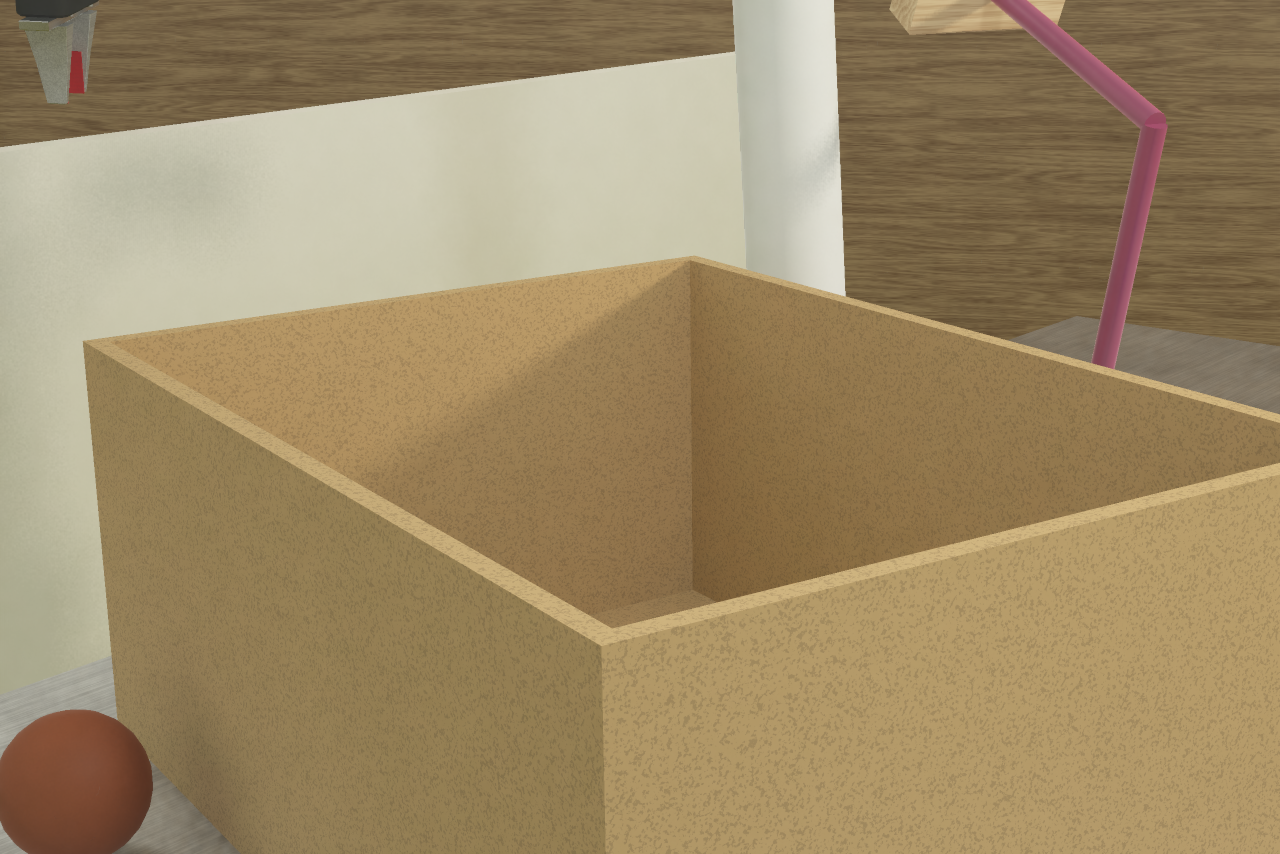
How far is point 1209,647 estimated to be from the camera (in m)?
0.624

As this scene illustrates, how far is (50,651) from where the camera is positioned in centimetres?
131.2

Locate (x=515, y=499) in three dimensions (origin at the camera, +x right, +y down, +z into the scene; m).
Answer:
(-0.058, 0.034, 0.942)

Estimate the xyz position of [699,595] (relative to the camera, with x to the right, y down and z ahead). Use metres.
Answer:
(0.029, 0.083, 1.003)

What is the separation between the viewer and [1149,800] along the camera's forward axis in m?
0.625

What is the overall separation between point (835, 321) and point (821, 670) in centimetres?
35.8

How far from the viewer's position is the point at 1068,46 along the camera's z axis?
1000 millimetres

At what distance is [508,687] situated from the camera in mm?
544

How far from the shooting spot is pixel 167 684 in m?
0.799

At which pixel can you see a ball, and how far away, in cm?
(74,784), 72.1 cm

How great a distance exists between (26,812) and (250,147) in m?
0.723

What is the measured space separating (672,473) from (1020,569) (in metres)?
0.427

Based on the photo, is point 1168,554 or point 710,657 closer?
point 710,657

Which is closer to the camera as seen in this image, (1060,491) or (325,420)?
(1060,491)

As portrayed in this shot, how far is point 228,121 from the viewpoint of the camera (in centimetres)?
135.1

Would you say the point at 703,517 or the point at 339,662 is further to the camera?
the point at 703,517

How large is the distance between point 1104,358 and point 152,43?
8.813ft

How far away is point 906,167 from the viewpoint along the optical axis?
316.1cm
